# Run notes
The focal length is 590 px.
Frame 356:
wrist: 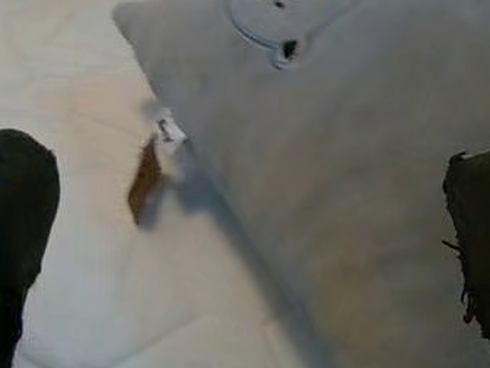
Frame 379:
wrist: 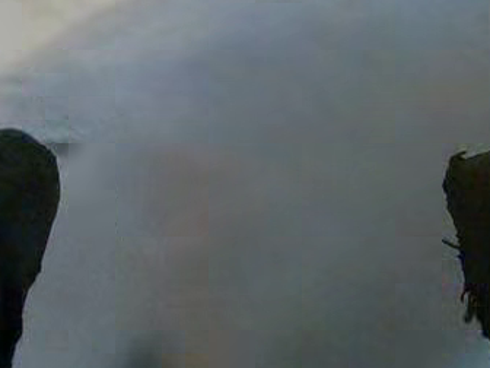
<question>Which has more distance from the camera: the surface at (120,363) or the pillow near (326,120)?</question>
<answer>The pillow near (326,120).</answer>
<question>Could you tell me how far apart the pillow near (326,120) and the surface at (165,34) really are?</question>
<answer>Approx. 70 mm.</answer>
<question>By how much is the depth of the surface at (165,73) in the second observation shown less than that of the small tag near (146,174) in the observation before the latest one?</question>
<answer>149 mm.</answer>
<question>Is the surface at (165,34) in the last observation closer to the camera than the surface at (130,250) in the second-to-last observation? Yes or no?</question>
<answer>Yes.</answer>
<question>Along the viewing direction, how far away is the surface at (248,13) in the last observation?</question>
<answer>Approx. 222 mm.</answer>
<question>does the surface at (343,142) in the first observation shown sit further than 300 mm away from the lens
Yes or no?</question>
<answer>No.</answer>
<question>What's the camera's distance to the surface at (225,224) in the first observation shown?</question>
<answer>Approx. 337 mm.</answer>
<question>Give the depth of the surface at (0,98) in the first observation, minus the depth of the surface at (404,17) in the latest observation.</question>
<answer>184 mm.</answer>
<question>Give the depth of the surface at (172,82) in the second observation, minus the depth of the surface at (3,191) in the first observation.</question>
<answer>117 mm.</answer>
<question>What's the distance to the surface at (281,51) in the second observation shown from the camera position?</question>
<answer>Approx. 209 mm.</answer>
